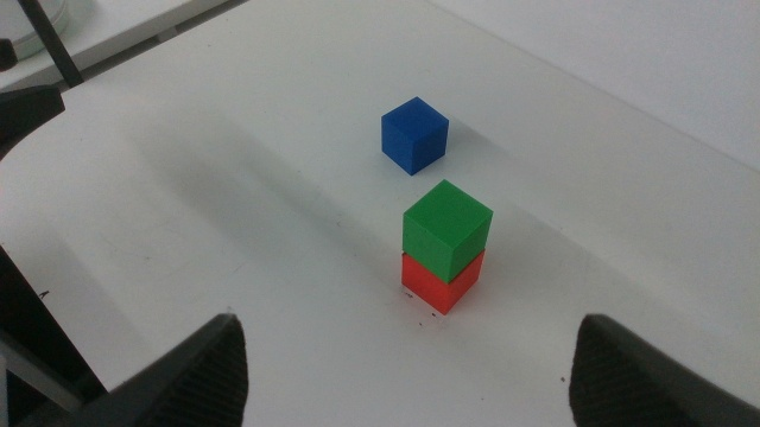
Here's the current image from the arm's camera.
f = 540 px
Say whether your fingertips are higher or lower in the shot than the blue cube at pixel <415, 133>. Lower
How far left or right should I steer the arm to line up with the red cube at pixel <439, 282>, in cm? 4.3 cm right
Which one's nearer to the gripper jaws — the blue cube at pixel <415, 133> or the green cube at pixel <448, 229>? The green cube
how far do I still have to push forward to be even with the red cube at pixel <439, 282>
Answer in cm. 29.5 cm
